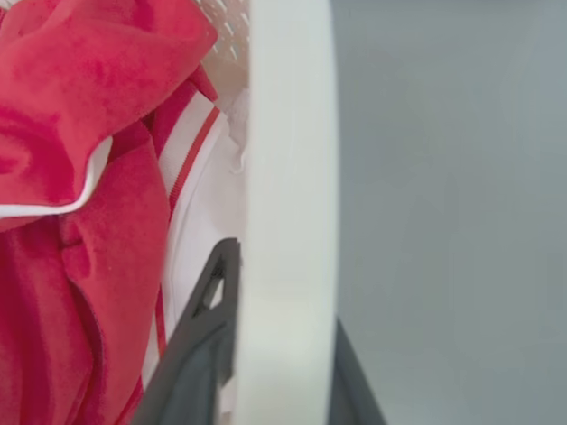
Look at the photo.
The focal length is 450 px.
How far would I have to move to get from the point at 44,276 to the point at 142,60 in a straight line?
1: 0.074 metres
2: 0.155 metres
1
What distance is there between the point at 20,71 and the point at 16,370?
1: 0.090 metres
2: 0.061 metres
1
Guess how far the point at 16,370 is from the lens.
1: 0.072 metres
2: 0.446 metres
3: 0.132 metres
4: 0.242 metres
3
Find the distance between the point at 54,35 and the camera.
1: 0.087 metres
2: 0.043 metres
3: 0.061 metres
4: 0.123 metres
4
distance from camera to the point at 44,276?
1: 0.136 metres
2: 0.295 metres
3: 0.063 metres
1
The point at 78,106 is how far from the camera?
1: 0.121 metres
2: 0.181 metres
1
